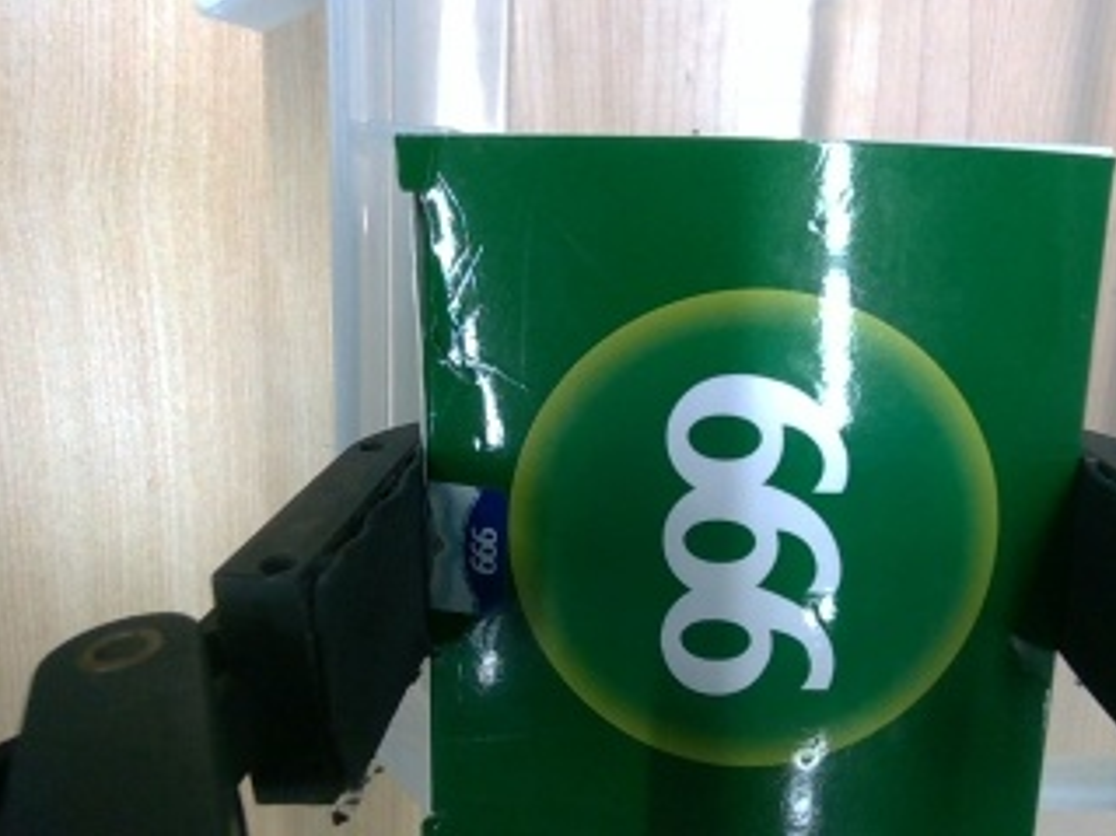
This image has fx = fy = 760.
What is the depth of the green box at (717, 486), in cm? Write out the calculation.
True size ≈ 6.5 cm
Edges: (470, 486), (1065, 486)
Size in the image = 1065 - 470 = 595 px
Distance from the camera = focal length * true size / size in the image = 760 * 6.5 / 595 = 8.3 cm
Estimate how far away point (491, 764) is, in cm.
8.8
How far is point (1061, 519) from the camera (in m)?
0.08
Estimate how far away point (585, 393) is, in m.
0.08
